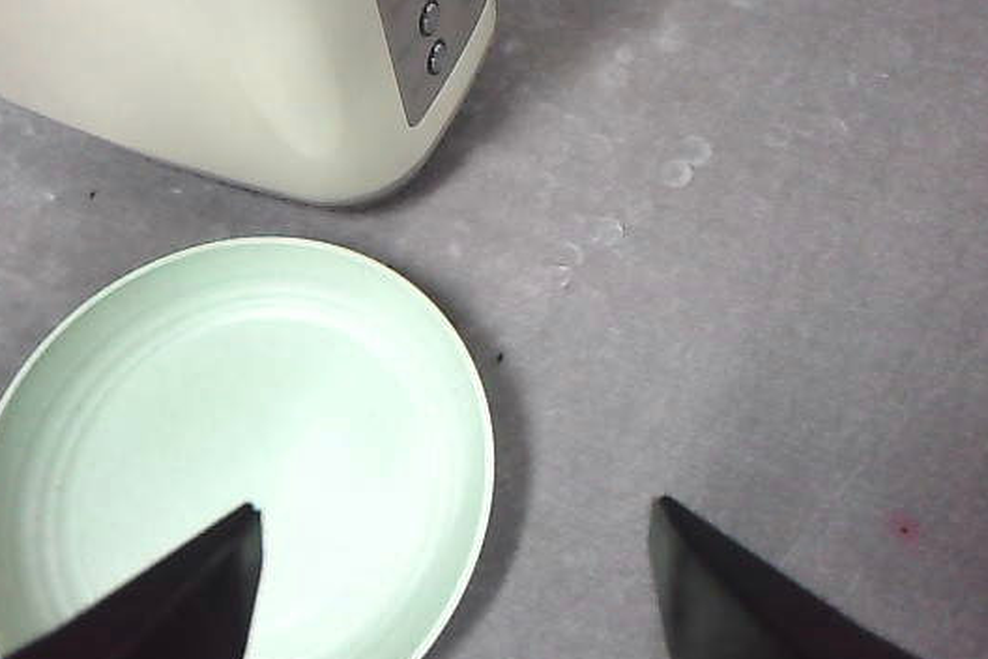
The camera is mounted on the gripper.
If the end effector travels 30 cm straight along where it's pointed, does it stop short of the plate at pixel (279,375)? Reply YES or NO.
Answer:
NO
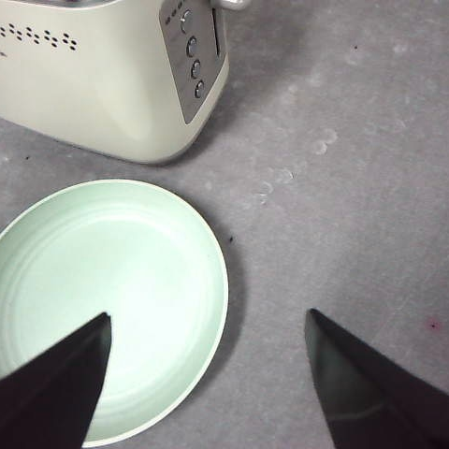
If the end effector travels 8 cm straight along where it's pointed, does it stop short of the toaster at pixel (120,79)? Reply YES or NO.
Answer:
YES
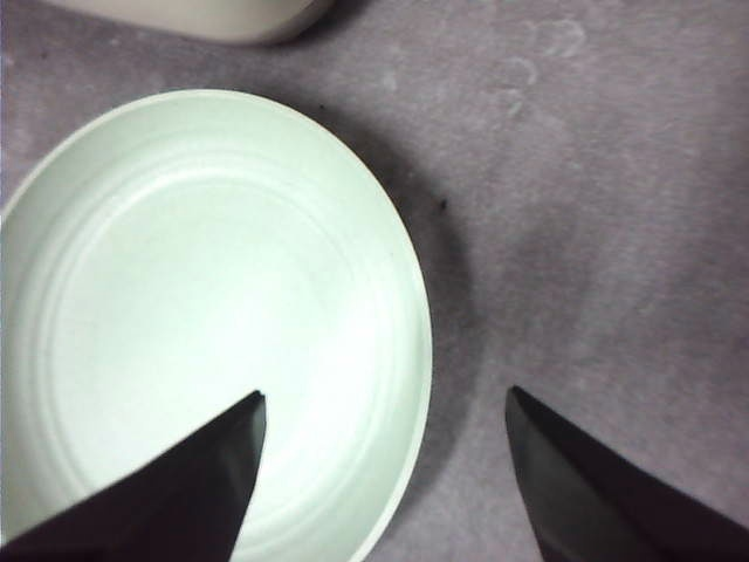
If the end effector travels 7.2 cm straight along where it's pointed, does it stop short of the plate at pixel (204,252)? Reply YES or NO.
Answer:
YES
